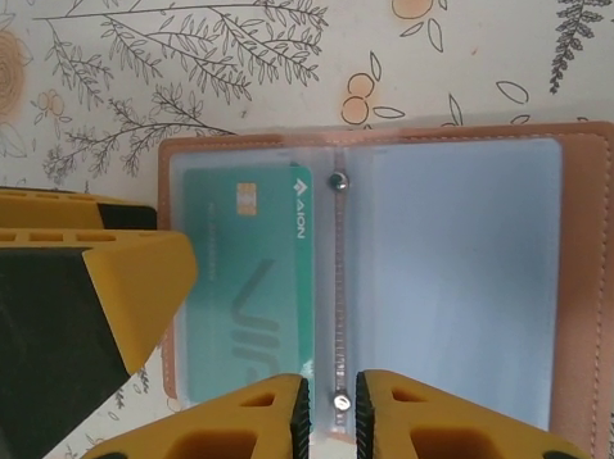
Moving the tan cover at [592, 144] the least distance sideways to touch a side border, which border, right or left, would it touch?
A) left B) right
B
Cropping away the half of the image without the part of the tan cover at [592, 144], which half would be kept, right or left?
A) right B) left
A
